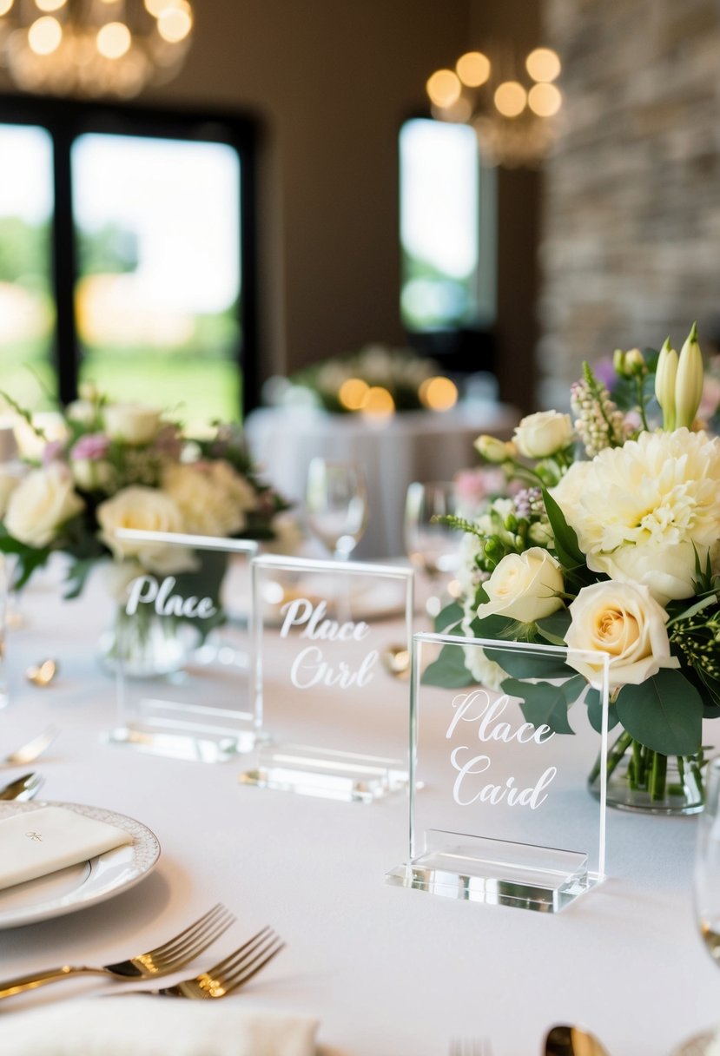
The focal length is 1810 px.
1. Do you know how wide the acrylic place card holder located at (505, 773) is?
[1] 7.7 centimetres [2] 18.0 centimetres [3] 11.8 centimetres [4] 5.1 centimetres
[3]
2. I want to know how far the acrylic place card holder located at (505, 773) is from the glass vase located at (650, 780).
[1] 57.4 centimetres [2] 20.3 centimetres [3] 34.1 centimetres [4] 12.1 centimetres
[4]
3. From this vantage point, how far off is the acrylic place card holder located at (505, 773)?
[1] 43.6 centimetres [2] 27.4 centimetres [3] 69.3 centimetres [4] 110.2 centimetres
[4]
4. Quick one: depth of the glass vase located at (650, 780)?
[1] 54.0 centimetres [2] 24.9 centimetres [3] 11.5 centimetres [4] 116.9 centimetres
[4]
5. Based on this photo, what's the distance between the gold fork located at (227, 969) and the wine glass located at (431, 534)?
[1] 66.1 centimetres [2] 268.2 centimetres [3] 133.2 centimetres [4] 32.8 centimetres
[1]
